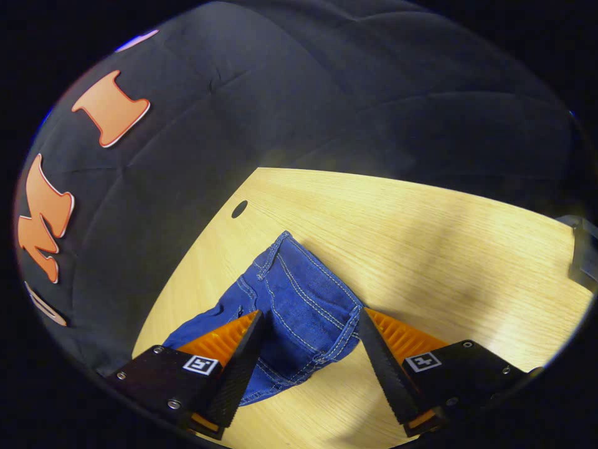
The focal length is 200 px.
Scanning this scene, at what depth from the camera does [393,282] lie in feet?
0.50

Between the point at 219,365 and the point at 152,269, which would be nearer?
the point at 219,365

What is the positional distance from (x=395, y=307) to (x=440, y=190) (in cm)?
14.3

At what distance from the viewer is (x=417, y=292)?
132mm

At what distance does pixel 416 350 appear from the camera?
7.1cm

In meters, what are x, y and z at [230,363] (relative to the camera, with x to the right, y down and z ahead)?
(-0.036, 0.079, 0.073)

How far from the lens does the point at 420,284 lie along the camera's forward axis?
13.5 cm

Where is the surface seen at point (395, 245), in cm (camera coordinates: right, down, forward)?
(9.1, 2.2, 17.3)

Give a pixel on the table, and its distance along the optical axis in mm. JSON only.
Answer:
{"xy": [436, 237], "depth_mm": 149}

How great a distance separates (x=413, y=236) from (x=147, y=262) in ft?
2.01

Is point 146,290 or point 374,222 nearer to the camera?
point 374,222

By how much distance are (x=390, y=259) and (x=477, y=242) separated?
0.09 meters

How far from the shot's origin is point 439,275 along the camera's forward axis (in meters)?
0.13

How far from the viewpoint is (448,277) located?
4.82 inches

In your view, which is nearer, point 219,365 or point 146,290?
point 219,365

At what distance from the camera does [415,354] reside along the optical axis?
0.07 metres

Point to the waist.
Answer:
[296, 293]

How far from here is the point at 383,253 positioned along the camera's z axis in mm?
175

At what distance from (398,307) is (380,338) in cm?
5.5
